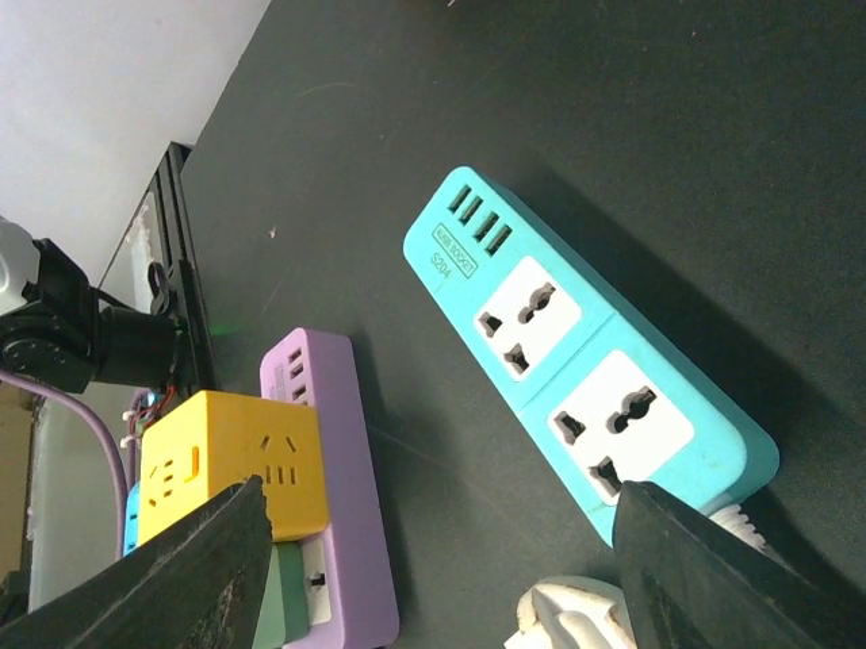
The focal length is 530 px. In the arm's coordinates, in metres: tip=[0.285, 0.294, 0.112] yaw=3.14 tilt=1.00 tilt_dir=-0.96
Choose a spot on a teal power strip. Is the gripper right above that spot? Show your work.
Teal power strip: pixel (612, 402)
Where the gripper would land: (660, 502)
Gap right in the picture ~ 0.001 m
Gap up in the picture ~ 0.029 m
Picture right, in the arm's axes = (cos(yaw), sin(yaw)) = (cos(3.14), sin(3.14)) = (-1.000, 0.002)
Picture up, in the arm's axes = (-sin(yaw), cos(yaw)) = (-0.002, -1.000)
Move = gap right * picture right + gap up * picture up = 0.001 * (-1.000, 0.002) + 0.029 * (-0.002, -1.000) = (-0.001, -0.029) m
New position = tip + move = (0.285, 0.294) + (-0.001, -0.029) = (0.284, 0.265) m
Distance to move = sqrt((-0.001)**2 + (-0.029)**2) = 0.029 m
Lined up (within 0.02 m)? 0.029 >= 0.02, so no
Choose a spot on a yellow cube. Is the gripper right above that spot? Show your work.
Yellow cube: pixel (223, 438)
Where the gripper would land: (660, 502)
Gap right in the picture ~ -0.143 m
Gap up in the picture ~ 0.025 m
Picture right, in the arm's axes = (cos(yaw), sin(yaw)) = (cos(3.14), sin(3.14)) = (-1.000, 0.002)
Picture up, in the arm's axes = (-sin(yaw), cos(yaw)) = (-0.002, -1.000)
Move = gap right * picture right + gap up * picture up = -0.143 * (-1.000, 0.002) + 0.025 * (-0.002, -1.000) = (0.143, -0.025) m
New position = tip + move = (0.285, 0.294) + (0.143, -0.025) = (0.428, 0.269) m
Distance to move = sqrt(0.143**2 + (-0.025)**2) = 0.145 m
Lined up (within 0.02 m)? 0.145 >= 0.02, so no
